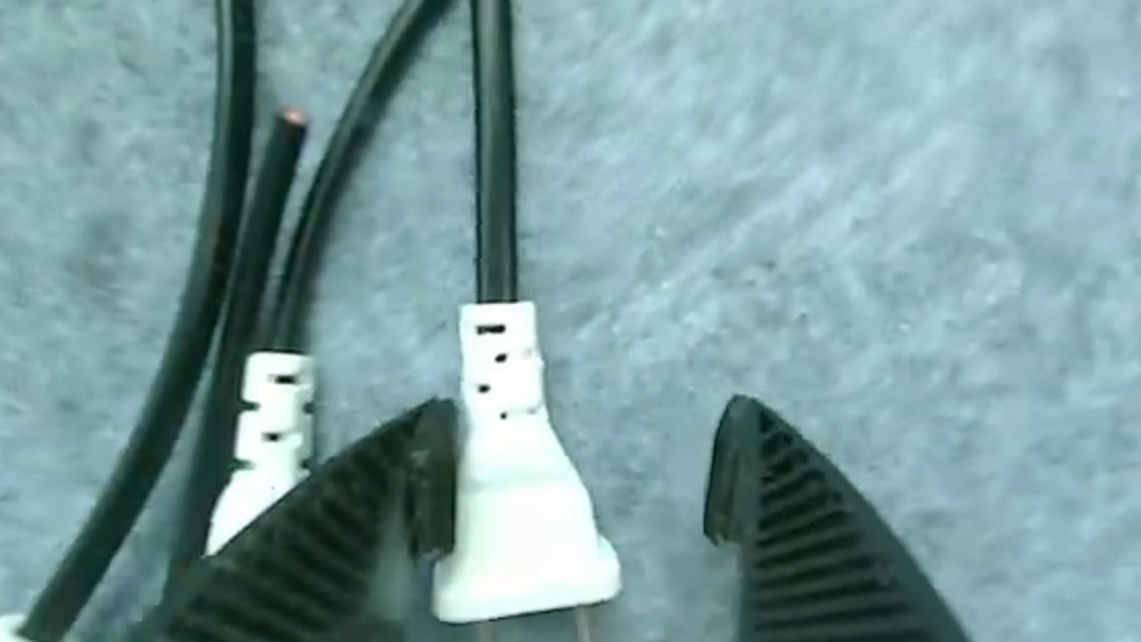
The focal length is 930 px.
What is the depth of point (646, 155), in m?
0.129
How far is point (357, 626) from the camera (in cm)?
8.9
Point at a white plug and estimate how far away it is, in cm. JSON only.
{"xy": [531, 548], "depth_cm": 11.0}
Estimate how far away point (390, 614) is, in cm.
9.5
